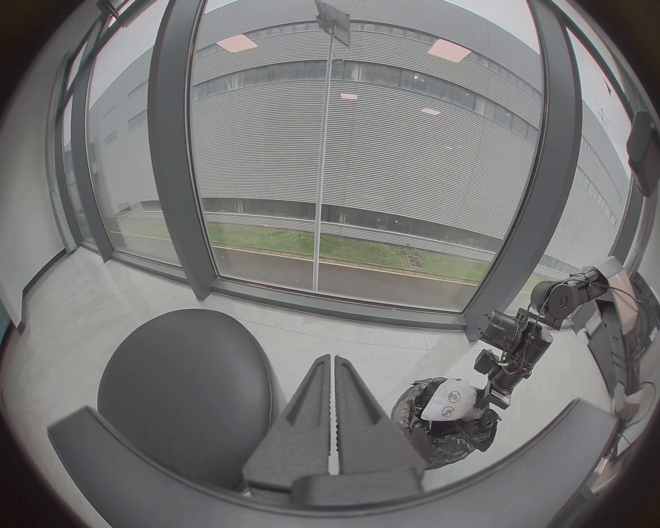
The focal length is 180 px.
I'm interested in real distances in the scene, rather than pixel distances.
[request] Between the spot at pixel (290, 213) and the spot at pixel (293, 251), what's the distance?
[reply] 16.9 cm
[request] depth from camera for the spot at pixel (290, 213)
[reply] 67.4 cm
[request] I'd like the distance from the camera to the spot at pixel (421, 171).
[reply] 52.3 cm
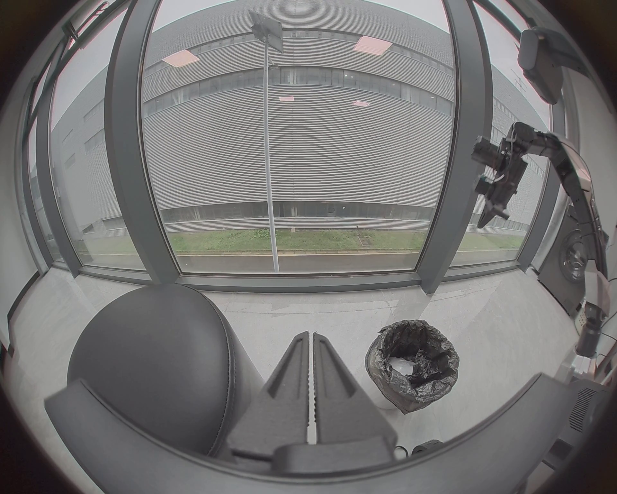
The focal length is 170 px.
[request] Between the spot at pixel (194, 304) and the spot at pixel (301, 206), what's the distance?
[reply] 55.8 cm
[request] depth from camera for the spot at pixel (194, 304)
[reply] 21.0 cm
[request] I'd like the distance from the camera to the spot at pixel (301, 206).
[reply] 68.4 cm
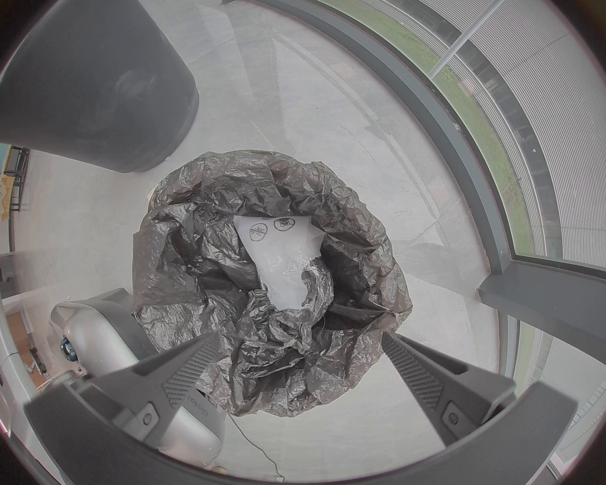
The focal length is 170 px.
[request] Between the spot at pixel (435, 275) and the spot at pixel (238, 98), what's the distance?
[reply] 62.7 cm
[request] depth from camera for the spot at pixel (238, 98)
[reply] 32.4 cm
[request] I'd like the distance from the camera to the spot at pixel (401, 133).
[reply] 33.4 cm
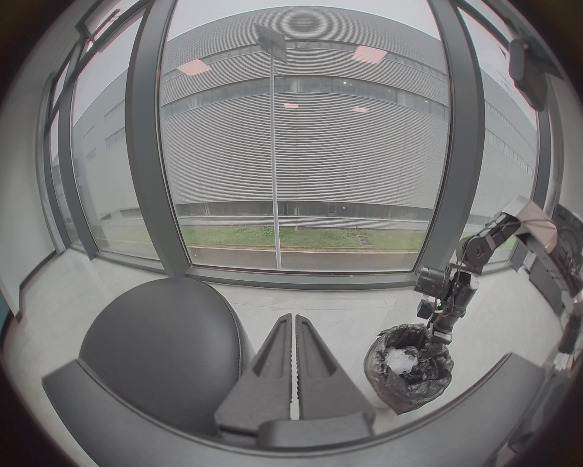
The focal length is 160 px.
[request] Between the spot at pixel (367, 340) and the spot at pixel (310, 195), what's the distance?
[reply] 65.4 cm
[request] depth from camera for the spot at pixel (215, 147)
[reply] 58.7 cm
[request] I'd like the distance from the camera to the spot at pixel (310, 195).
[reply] 66.7 cm
